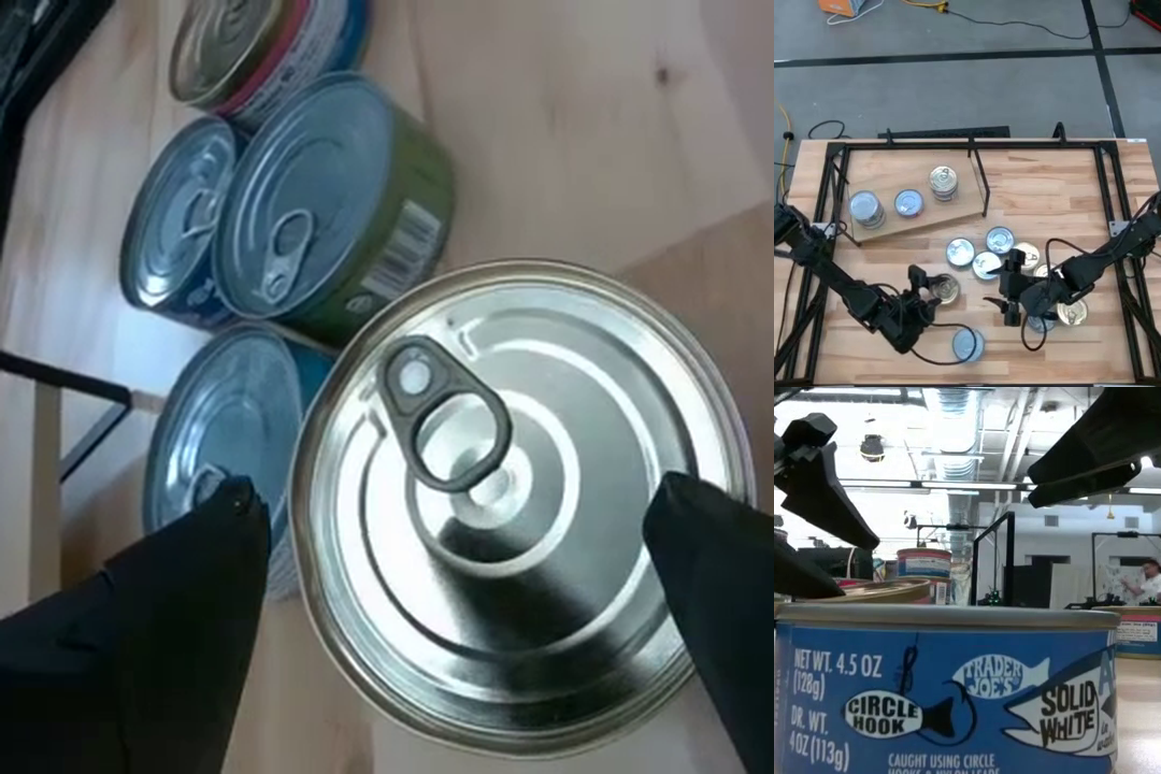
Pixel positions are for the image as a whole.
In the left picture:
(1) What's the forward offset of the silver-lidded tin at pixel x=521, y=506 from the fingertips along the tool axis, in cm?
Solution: 1.4
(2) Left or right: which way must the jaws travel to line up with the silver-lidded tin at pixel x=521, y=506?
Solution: right
